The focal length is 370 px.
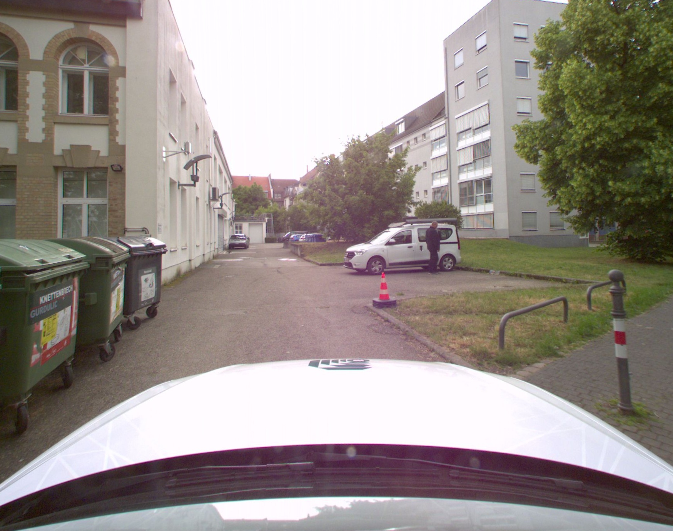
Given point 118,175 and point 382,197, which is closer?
point 118,175

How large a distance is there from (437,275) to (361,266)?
2575 mm

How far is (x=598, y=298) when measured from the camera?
6.92 meters

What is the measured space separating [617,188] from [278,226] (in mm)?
68312

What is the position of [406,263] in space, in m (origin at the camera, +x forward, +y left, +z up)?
(13.26, -2.44, 0.13)

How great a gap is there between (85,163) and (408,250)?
10.1 m

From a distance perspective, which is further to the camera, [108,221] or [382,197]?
[382,197]

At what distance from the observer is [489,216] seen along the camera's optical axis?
3113cm

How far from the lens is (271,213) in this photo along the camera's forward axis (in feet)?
251

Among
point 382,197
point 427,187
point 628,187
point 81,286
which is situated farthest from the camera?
point 427,187

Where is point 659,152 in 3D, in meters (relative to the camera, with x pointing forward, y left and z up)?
(11.85, -10.50, 3.64)

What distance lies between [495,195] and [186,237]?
27.4m

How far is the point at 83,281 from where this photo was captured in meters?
4.02

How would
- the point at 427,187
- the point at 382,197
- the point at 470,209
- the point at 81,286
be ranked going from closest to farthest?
the point at 81,286 < the point at 382,197 < the point at 470,209 < the point at 427,187

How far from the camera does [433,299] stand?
7.15 meters

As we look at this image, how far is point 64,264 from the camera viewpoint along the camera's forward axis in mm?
3543

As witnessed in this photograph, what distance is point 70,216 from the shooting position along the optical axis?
10.3 m

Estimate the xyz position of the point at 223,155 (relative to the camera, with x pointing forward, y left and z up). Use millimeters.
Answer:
(31564, 9917, 9533)

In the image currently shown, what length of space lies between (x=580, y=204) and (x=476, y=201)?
19.3 metres

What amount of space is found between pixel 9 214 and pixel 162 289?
699 centimetres

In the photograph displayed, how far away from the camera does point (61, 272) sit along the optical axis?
3861 mm

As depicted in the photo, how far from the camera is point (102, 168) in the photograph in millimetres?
9705

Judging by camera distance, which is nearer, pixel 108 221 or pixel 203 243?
pixel 108 221
